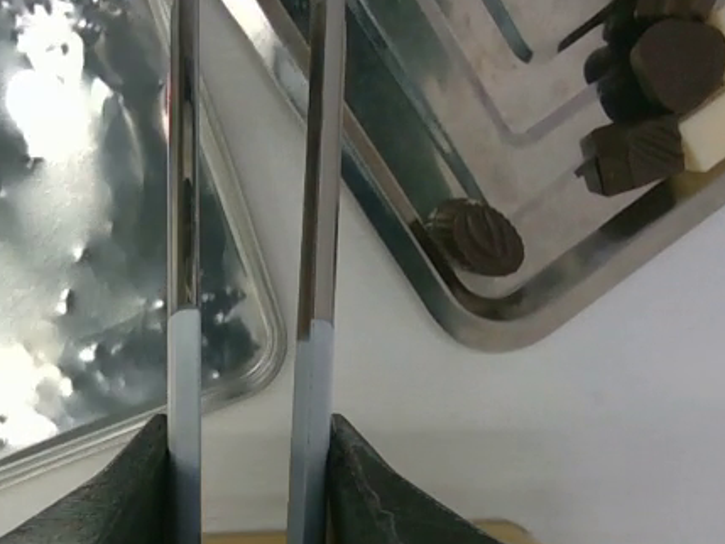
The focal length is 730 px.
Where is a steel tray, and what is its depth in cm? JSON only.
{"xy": [477, 9], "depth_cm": 26.8}
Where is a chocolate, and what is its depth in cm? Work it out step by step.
Position in the image: (680, 51)
Opposite edges: (649, 30), (713, 93)
Apparent size = sqrt((713 - 649)**2 + (93 - 30)**2) = 90 px
Real size ~ 3.3 cm
Distance = focal length * real size / apparent size = 730 * 3.3 / 90 = 26.8 cm
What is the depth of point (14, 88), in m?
0.248
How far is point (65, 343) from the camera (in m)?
0.263
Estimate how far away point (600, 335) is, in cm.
29.5
